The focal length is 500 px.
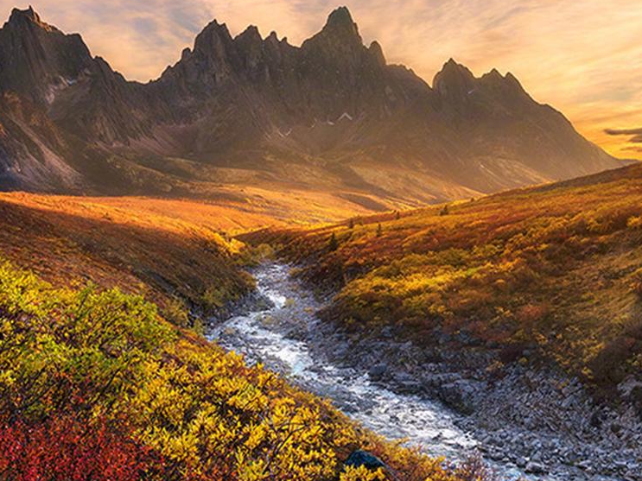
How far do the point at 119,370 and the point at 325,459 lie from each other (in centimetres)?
407

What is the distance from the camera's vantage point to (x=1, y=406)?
800 cm

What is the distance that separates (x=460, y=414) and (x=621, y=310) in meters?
9.42

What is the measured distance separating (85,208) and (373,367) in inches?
1800

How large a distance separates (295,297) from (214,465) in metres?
35.2

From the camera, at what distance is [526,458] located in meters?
15.9

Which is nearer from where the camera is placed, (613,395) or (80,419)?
(80,419)

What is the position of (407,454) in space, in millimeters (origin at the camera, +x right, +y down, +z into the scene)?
(2450, 6022, 13512)

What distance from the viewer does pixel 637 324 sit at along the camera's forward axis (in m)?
20.0

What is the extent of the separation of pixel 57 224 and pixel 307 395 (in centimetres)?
3146

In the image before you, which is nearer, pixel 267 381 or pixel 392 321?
pixel 267 381

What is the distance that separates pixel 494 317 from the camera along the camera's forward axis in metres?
25.4

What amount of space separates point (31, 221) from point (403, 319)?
94.7 feet

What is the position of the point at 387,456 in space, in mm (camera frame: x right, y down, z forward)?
(1734, 5558, 12403)

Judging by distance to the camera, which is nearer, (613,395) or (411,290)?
(613,395)

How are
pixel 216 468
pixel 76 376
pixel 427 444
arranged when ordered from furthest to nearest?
pixel 427 444, pixel 76 376, pixel 216 468

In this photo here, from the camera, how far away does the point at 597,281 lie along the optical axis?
26298 millimetres

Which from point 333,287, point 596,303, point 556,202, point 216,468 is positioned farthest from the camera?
point 556,202

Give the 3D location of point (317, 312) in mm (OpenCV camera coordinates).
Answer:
(-134, 5097, 34758)

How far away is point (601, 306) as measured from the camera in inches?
920

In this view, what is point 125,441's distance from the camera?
7565 millimetres

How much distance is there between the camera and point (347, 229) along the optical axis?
72250 millimetres

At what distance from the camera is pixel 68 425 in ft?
25.5
